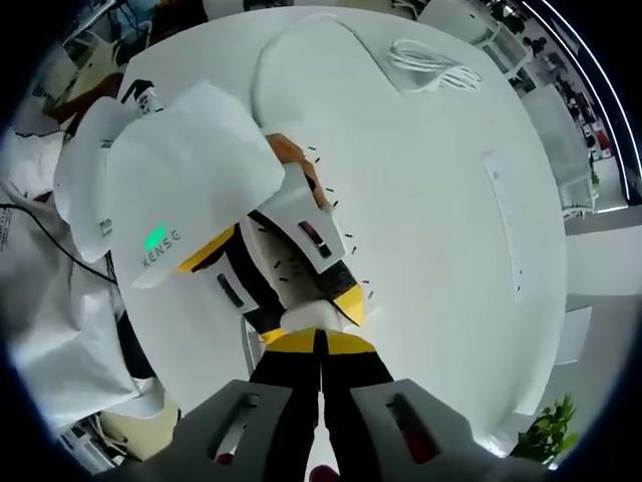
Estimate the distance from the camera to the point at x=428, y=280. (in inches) 9.0
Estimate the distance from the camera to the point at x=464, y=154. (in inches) 10.3
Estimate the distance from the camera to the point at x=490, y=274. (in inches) 10.0
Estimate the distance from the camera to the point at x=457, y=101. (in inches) 11.0
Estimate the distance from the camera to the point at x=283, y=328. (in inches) 5.5
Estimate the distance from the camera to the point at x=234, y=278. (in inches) 5.1
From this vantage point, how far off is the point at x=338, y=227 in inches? 5.0
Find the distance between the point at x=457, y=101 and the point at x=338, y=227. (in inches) 15.3
